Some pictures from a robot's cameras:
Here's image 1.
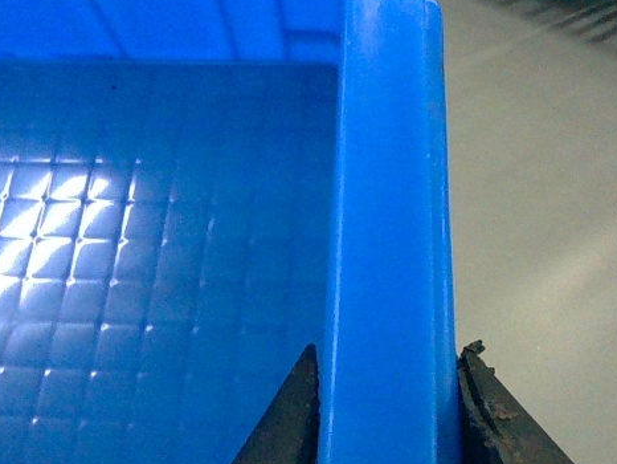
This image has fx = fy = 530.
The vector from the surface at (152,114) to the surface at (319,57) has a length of 3.6 inches.
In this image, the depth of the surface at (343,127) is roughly 3.4 inches.
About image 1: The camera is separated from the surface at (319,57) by 10.6 inches.
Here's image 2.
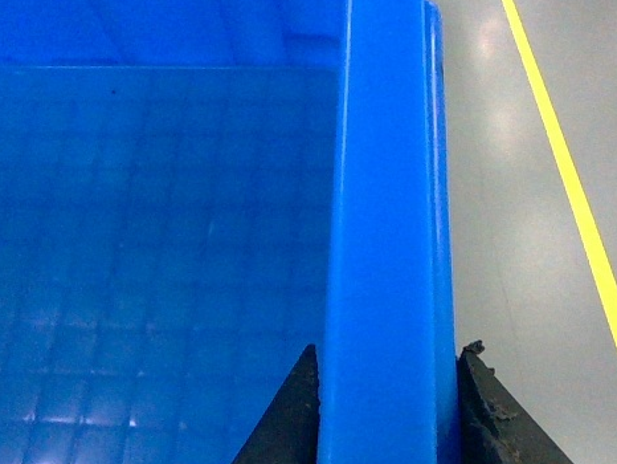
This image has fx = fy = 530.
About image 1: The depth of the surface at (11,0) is 10.4 inches.
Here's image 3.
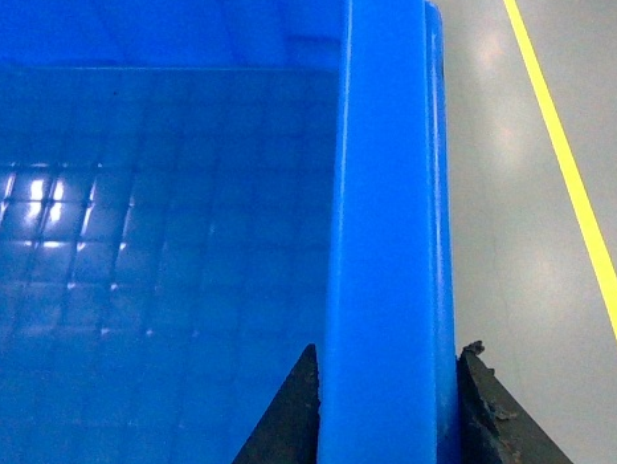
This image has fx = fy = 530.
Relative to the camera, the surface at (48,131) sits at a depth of 11.3 inches.
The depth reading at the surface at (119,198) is 10.6 inches.
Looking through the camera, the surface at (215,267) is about 9.8 inches away.
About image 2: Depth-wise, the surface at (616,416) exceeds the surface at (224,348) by 33.1 inches.
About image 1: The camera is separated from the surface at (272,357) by 8.9 inches.
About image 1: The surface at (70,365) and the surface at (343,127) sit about 7.9 inches from each other.
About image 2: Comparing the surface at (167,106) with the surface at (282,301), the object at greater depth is the surface at (167,106).
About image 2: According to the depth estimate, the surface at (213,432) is 8.6 inches from the camera.
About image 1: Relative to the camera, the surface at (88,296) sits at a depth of 9.8 inches.
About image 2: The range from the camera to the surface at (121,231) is 10.3 inches.
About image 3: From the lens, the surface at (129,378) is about 9.1 inches away.
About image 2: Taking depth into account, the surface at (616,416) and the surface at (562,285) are 12.3 inches apart.
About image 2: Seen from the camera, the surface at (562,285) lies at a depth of 48.8 inches.
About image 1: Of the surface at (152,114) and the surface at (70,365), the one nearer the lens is the surface at (70,365).
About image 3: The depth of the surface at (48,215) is 10.6 inches.
